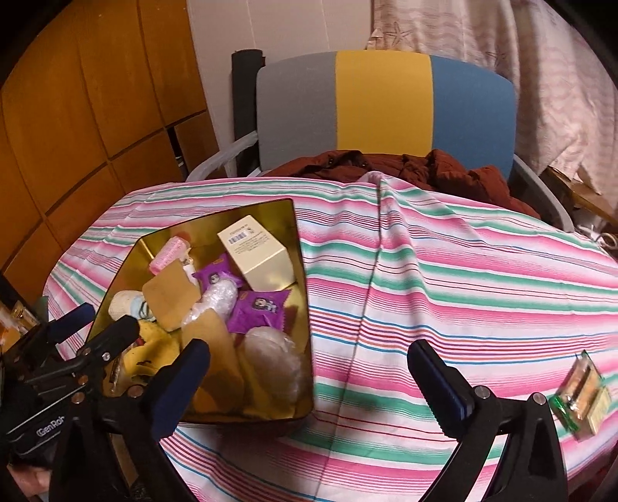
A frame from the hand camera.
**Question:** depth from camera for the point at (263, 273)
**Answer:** Its depth is about 9.5 inches.

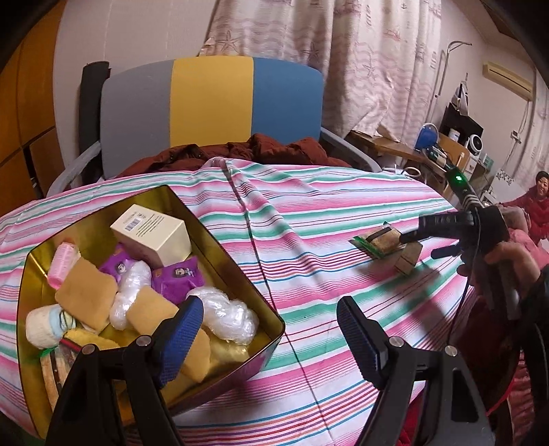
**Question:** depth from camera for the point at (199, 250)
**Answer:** Its depth is about 10.5 inches.

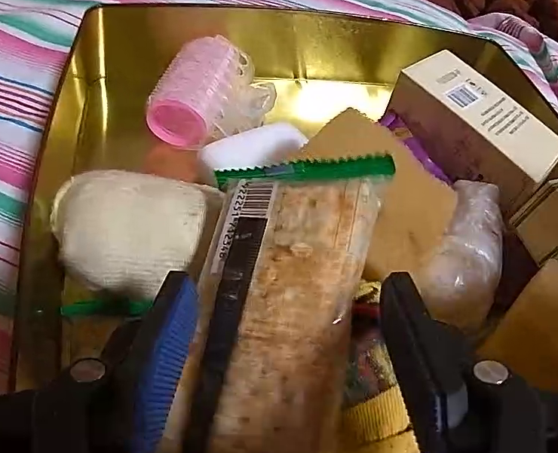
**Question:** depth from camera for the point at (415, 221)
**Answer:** Its depth is about 6.9 inches.

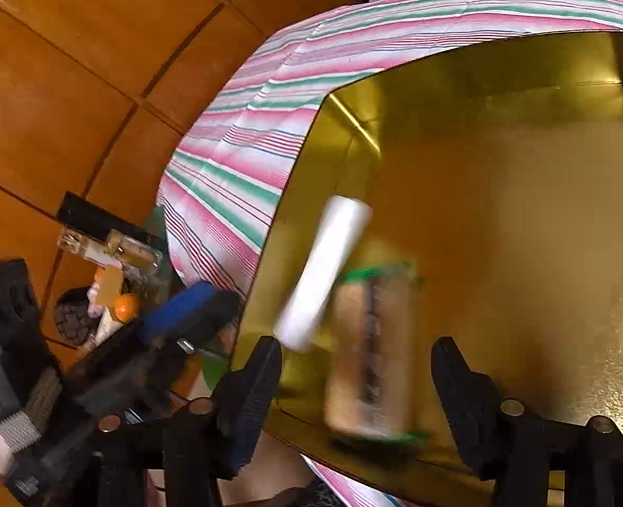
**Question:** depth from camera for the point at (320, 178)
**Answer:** Its depth is about 10.8 inches.

